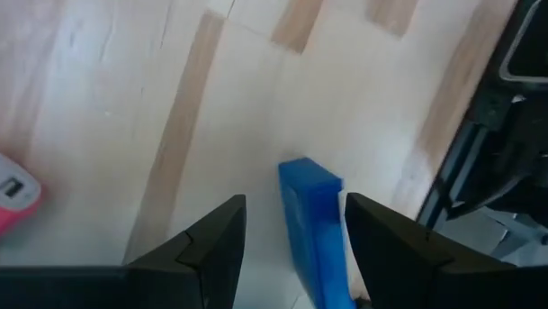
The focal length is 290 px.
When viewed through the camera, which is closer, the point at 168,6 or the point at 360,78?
the point at 168,6

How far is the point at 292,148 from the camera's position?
136 millimetres

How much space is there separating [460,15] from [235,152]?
129 millimetres

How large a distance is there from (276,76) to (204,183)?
0.185 ft

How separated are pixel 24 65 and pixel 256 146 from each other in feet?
0.295

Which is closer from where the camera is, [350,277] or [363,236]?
[363,236]

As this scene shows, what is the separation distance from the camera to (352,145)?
14.4 cm

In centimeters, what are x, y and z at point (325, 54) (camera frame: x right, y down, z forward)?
(2.3, -4.4, 12.9)

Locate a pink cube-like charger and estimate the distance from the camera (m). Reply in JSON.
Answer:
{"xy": [5, 200], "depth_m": 0.089}

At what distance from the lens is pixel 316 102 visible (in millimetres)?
134

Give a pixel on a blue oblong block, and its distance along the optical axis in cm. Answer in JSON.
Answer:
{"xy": [312, 230], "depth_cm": 10.6}

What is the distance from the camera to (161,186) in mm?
124

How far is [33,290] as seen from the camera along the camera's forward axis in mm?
35

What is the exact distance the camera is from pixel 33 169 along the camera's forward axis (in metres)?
0.110

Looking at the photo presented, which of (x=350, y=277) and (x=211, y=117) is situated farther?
(x=350, y=277)

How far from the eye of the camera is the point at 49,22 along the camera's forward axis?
0.100m

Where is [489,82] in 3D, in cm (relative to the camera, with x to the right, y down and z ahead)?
(11.3, -3.8, 15.1)

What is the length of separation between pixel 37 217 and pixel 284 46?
4.80 inches

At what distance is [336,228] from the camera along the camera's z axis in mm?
108
